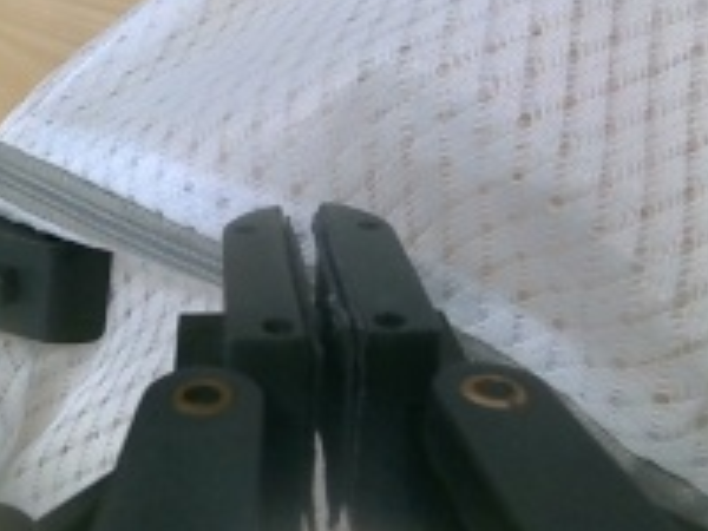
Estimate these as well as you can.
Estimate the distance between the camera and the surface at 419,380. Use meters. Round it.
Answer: 0.08
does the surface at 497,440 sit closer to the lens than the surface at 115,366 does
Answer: Yes
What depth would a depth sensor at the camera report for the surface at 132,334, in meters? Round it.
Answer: 0.15
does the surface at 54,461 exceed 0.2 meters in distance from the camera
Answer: No
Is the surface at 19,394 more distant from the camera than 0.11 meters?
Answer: Yes
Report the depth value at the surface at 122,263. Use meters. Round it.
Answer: 0.15
